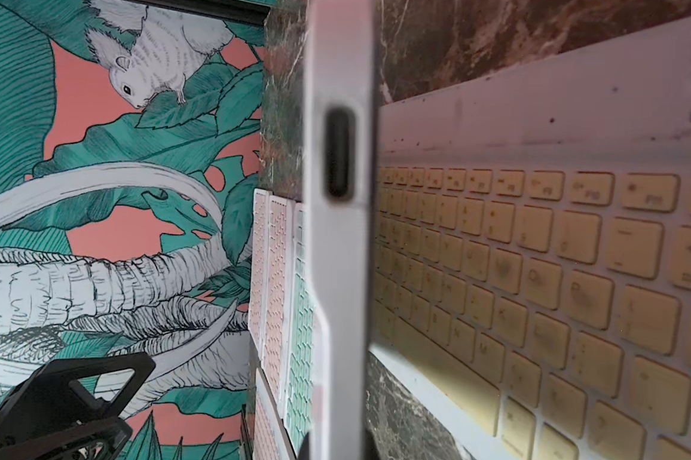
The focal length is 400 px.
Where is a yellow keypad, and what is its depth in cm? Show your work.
Position in the image: (578, 230)
Endpoints: (575, 260), (580, 213)
Size in the image = sqrt((580 - 575)^2 + (260 - 213)^2) = 47 px
Actual size ≈ 1.4 cm
Depth = focal length * actual size / size in the image = 400 * 1.4 / 47 = 11.9 cm
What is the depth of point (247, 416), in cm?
73.1
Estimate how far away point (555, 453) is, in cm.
13.1
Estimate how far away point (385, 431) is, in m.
0.251
